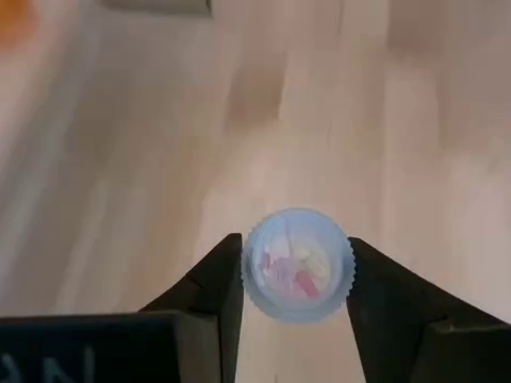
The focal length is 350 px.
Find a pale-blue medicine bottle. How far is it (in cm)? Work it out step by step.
Pixel: (297, 264)
Edge pixels: (298, 209), (298, 322)
Apparent span = 322 - 209 = 113 px
Actual span ≈ 2.9 cm
Depth = focal length × actual span / apparent span = 350 × 2.9 / 113 = 9.0 cm
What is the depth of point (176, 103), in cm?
31.2
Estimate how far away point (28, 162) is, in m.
0.293
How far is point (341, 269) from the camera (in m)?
0.091
